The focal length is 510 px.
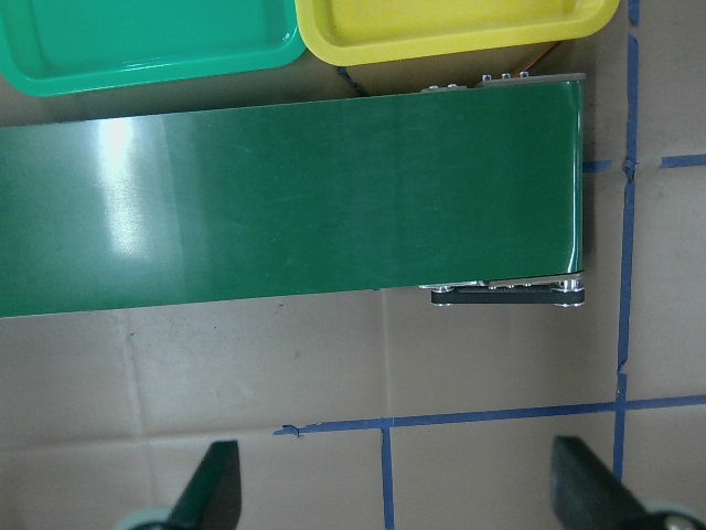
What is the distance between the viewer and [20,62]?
0.42m

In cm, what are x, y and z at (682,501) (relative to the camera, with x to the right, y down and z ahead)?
(34.2, 25.5, 53.7)

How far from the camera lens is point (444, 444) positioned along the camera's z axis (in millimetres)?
518

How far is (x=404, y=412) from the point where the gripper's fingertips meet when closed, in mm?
364

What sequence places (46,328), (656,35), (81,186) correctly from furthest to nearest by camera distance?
(46,328), (656,35), (81,186)

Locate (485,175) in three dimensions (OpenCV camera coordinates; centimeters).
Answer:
(9.7, -6.7, 39.4)

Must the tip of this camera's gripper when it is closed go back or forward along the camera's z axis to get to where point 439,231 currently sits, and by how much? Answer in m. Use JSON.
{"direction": "forward", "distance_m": 0.243}

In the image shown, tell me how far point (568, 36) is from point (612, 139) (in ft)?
0.34

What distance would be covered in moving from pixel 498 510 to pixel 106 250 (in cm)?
45.8

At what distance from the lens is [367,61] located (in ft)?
1.37

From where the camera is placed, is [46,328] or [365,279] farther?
[46,328]

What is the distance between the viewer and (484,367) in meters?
0.50

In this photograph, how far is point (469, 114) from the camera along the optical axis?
385mm

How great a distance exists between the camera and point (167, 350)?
495 millimetres

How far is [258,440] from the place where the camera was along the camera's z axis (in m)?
0.52

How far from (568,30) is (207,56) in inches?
11.65

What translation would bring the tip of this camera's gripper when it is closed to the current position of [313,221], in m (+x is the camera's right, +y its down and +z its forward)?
(-0.047, -0.091, 0.240)

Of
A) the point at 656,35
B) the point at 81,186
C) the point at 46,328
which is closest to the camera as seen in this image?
the point at 81,186

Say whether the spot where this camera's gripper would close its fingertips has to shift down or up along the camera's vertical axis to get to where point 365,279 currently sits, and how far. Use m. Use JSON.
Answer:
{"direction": "up", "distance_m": 0.045}

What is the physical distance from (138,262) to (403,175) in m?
0.22

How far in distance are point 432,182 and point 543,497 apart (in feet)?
1.19

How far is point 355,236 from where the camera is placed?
1.320 feet

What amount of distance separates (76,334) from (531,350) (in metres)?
0.44

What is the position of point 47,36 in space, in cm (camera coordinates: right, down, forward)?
(-26.7, -19.2, 43.3)

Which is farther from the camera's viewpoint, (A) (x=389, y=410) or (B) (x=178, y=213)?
(A) (x=389, y=410)

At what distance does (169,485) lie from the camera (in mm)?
525

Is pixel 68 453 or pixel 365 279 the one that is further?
pixel 68 453
